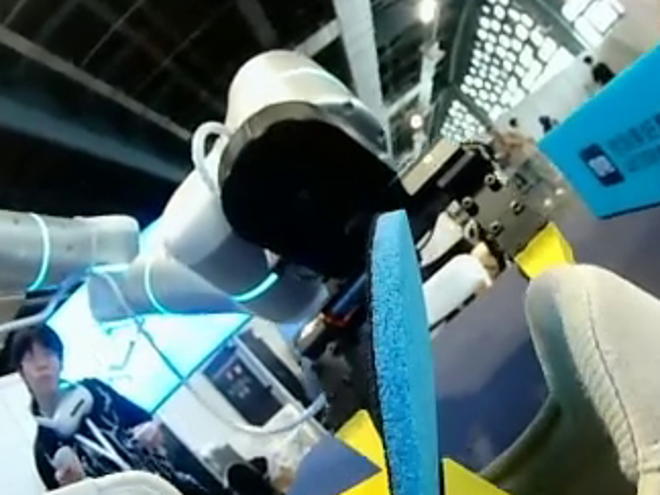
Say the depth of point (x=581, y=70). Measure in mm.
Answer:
~5858 millimetres
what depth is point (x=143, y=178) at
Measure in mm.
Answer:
~6077 millimetres
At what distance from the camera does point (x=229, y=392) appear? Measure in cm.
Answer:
~445.6 centimetres
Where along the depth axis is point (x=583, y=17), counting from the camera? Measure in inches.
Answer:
~216.7 inches
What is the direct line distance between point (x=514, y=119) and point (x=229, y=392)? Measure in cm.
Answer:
~605.6 centimetres
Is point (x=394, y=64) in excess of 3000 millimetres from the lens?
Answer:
yes
